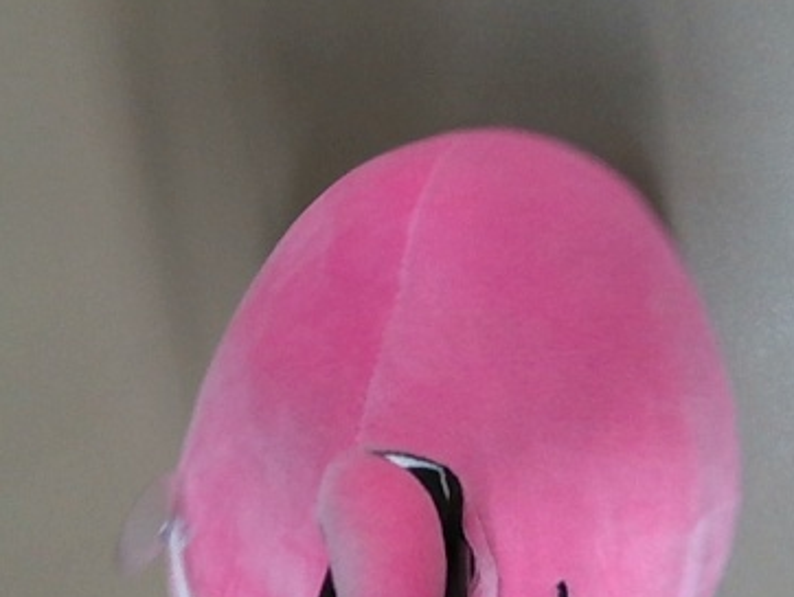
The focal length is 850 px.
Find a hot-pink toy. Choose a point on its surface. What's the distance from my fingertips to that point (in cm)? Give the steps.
Where the fingertips would meet: pixel (401, 587), depth ≈ 16.4 cm
Hot-pink toy: pixel (479, 308), depth ≈ 20.5 cm
Ahead = object depth - fingertip depth = 20.5 - 16.4 = 4.1 cm
Right of the fingertips ≈ 1.6 cm
Down from the fingertips ≈ -5.2 cm
Total distance = √(ahead² + right² + down²) = √(4.1² + 1.6² + (-5.2)²) = 6.8 cm
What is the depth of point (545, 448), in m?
0.193
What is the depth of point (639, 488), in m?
0.211
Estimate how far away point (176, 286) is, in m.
0.360
